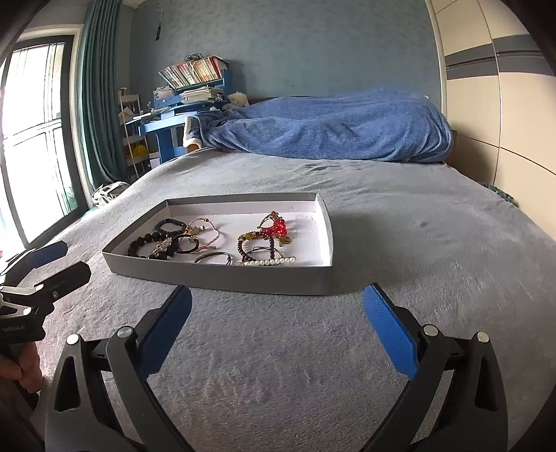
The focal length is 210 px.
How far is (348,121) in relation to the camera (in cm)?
91.3

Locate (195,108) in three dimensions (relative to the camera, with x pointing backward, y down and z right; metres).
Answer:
(-1.286, -0.856, -0.569)

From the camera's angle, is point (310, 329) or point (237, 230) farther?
point (237, 230)

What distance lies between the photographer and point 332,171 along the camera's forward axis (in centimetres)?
62.5

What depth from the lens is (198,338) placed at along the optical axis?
0.160 m

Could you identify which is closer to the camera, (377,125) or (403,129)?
(403,129)

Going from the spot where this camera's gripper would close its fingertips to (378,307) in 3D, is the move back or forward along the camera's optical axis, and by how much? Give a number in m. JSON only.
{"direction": "back", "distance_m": 0.038}

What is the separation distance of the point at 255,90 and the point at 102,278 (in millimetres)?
1823

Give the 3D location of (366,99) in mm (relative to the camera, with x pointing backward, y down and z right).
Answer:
(-960, -715, 507)

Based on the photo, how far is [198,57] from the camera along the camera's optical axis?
137.9cm

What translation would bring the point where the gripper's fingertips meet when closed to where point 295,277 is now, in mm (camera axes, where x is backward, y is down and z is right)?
(-61, 8, 17)

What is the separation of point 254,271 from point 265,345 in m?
0.068

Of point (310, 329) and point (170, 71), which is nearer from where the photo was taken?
point (310, 329)

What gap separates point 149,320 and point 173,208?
0.355m

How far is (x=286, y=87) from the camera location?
150.5 centimetres

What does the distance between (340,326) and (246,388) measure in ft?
0.308

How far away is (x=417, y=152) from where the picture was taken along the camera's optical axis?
74.4cm

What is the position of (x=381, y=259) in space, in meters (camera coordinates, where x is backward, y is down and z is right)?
(-0.243, 0.039, 0.134)

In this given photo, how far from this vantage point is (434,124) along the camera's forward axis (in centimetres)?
69.2

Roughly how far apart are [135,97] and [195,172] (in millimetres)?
1921

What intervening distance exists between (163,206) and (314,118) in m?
0.915

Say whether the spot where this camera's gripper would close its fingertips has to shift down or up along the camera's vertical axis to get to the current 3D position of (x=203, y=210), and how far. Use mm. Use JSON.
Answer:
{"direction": "up", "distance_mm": 69}

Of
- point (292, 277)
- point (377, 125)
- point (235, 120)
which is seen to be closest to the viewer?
point (292, 277)

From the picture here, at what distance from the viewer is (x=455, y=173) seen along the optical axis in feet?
2.070

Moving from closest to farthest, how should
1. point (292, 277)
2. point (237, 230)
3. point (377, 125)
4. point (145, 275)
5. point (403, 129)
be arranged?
point (292, 277) < point (145, 275) < point (237, 230) < point (403, 129) < point (377, 125)

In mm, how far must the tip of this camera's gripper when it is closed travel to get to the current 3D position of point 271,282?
69

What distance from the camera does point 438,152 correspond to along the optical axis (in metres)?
0.714
